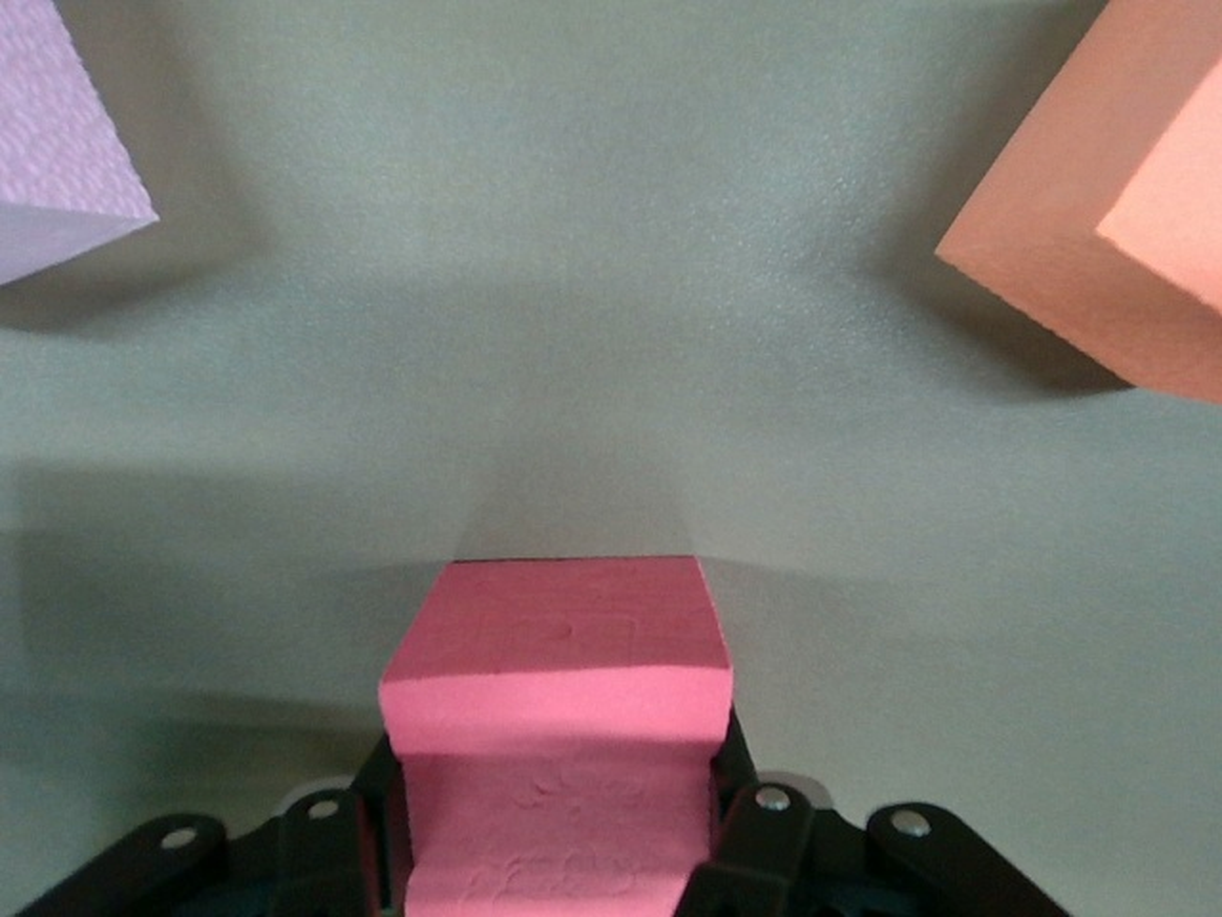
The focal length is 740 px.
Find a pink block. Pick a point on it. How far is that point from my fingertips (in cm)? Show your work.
Where the fingertips would meet: pixel (567, 730), depth ≈ 16.4 cm
Pink block: pixel (554, 692), depth ≈ 12.1 cm
Forward = object depth - fingertip depth = 12.1 - 16.4 = -4.3 cm
Right of the fingertips ≈ 0.1 cm
Down from the fingertips ≈ -2.2 cm
Straight-line distance = sqrt(forward^2 + right^2 + down^2) = sqrt((-4.3)^2 + 0.1^2 + (-2.2)^2) = 4.8 cm
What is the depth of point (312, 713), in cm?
19.4
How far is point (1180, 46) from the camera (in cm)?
11.1
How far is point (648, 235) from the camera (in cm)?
16.4
